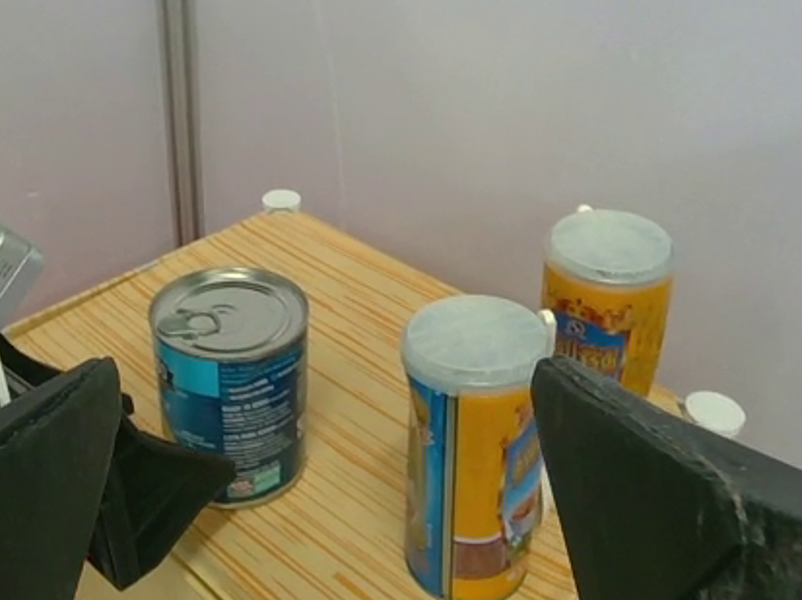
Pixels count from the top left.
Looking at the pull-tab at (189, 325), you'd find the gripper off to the right in this shot.
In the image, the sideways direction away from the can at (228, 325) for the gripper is right.
